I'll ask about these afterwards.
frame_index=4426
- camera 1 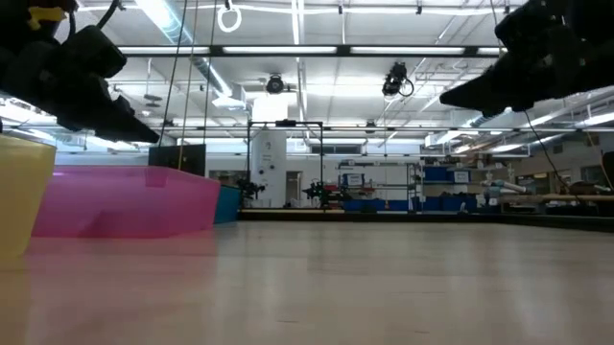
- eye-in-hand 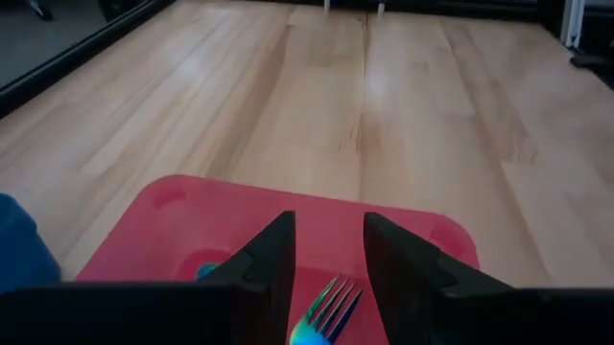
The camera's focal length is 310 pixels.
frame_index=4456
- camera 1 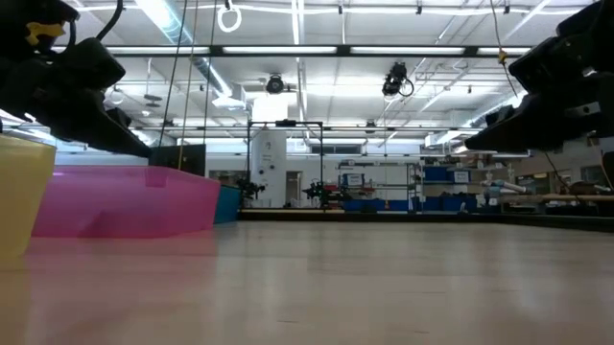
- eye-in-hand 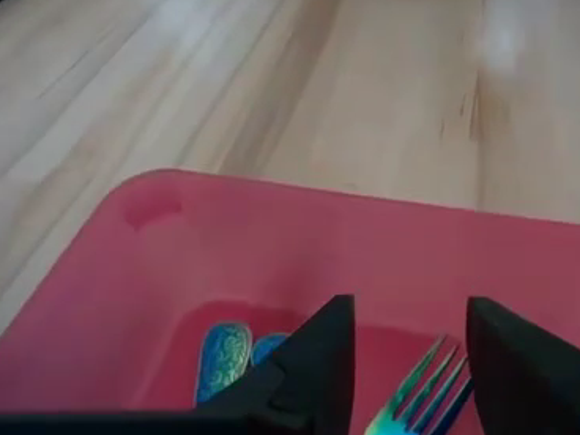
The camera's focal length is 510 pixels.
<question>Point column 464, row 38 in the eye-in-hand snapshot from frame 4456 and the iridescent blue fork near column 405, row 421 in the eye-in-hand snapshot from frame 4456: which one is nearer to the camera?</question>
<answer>Going with the iridescent blue fork near column 405, row 421 in the eye-in-hand snapshot from frame 4456.</answer>
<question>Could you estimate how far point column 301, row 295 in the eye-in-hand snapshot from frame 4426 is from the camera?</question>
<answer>I'd estimate 207 mm.</answer>
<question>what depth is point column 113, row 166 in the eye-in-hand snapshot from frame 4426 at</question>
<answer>288 mm, roughly.</answer>
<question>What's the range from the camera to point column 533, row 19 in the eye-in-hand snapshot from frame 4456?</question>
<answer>Around 375 mm.</answer>
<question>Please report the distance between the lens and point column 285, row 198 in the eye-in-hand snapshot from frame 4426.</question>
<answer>181 mm.</answer>
